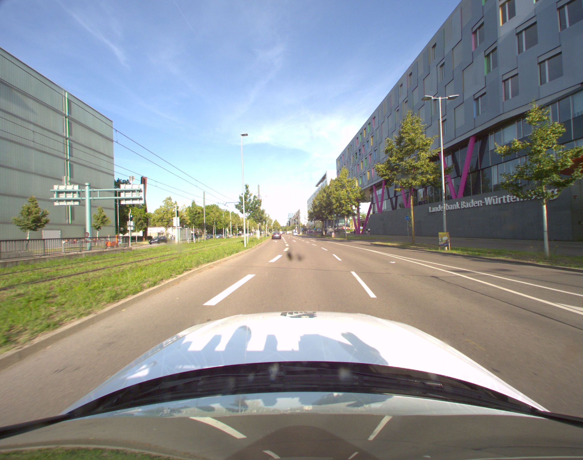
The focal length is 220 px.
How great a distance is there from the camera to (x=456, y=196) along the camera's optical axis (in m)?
27.9

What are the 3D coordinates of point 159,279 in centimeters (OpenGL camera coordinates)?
(-381, -140, -611)

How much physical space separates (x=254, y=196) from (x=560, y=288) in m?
22.5

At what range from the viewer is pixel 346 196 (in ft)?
125

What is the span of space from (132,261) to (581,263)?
65.8 feet

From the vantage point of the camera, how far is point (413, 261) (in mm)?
9700

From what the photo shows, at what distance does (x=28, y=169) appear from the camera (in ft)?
102

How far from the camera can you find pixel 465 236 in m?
26.4

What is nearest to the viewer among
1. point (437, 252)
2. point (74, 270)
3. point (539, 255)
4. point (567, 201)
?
point (74, 270)

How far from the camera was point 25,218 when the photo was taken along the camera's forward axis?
26.2 meters

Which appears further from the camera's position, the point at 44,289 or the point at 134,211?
the point at 134,211

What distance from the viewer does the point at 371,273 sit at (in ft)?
23.6

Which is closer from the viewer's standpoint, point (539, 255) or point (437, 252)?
point (539, 255)

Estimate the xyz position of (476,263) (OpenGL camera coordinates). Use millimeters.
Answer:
(7629, -1433, -9210)

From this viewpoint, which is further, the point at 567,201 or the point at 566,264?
the point at 567,201

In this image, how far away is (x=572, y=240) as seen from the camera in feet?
55.2

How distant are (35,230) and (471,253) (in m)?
44.6

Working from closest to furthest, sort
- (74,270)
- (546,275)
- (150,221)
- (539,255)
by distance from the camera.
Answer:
(546,275)
(74,270)
(539,255)
(150,221)

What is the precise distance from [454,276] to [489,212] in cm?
2325

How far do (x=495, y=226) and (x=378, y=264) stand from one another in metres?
22.3

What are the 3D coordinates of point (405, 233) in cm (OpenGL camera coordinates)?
(1963, -78, -3895)

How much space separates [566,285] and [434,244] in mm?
14293

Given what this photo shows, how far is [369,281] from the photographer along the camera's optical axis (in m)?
6.24
